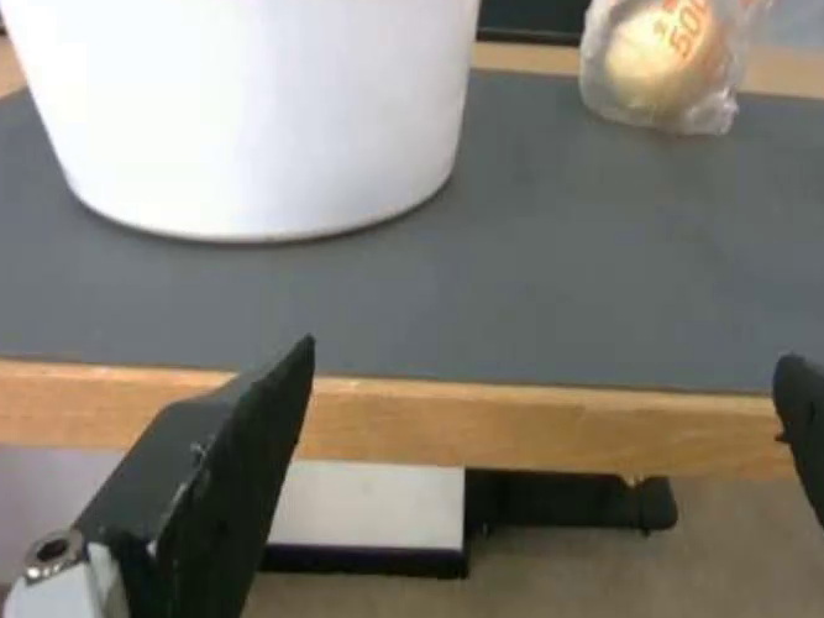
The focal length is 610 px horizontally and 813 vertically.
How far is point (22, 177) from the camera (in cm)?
30.2
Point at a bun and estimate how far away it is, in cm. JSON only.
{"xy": [664, 45], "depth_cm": 40.5}
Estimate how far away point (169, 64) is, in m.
0.224
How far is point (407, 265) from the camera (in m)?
0.271
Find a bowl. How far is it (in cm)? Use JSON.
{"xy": [237, 76], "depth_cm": 22.7}
